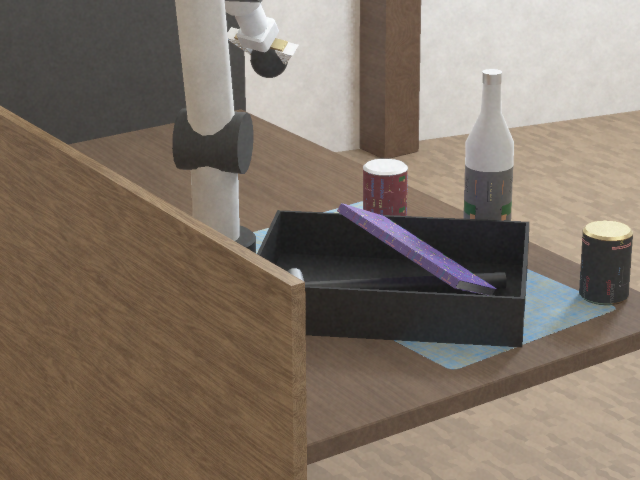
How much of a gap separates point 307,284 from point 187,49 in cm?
39.4

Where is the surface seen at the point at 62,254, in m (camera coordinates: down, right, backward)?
(0.022, -0.393, -2.482)

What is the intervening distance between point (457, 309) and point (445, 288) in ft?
0.564

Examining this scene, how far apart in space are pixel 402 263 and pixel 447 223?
0.314 feet

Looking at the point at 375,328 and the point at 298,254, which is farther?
the point at 298,254

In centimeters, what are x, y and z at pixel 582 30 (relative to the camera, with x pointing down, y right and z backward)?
(-68.5, 85.9, -531.8)

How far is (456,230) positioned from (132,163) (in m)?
0.754

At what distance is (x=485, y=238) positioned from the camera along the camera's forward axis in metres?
2.557

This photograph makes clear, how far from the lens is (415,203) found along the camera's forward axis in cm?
283.4

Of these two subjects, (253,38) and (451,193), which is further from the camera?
(451,193)

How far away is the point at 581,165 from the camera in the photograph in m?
4.992

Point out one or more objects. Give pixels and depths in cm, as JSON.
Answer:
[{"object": "ball", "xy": [267, 63], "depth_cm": 281.5}, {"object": "book", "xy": [417, 250], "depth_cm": 236.9}]

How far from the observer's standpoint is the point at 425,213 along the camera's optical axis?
9.149 ft

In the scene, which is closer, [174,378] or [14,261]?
[174,378]

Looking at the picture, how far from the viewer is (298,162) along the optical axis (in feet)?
9.974

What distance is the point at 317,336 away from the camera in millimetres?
2333

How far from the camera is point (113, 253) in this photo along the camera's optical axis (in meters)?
2.327

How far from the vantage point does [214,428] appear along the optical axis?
2.181 m
